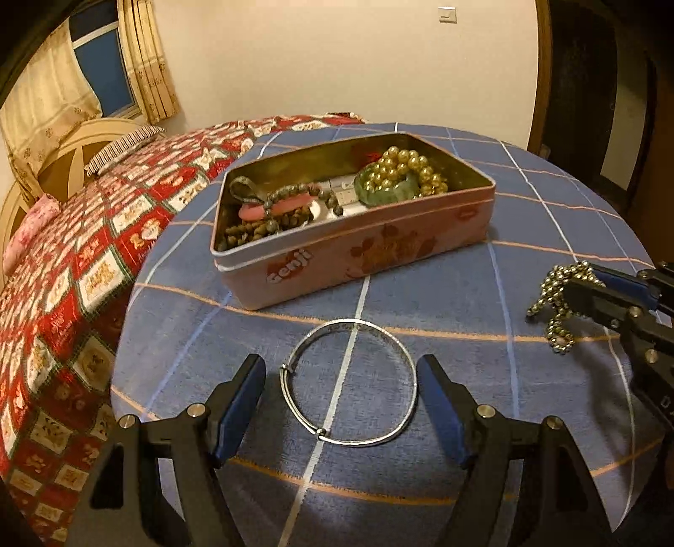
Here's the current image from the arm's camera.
Point column 269, row 219 or point column 431, row 89: which one is farther away from the camera?
point column 431, row 89
Point column 183, row 285 — depth? (Unit: centimeters) Digits only.
17.6
Estimate the distance that separates point column 269, row 219 and point column 151, row 274. (Unit: centimeters) Digits only.
12.4
I want to know how far point column 167, row 293 is from the camera. (Unit: centimeters) Digits only.
17.0
How far from the camera would you say point column 137, row 339 is? (Unit: centimeters) Digits only.
14.0
Taking point column 192, row 365 as the closer one, how much farther is point column 151, row 274? (Unit: centimeters) Digits only.
6.1
Calculate the distance from point column 167, row 293 to point column 137, row 339. (Unit: centimeters) Digits only.
4.5
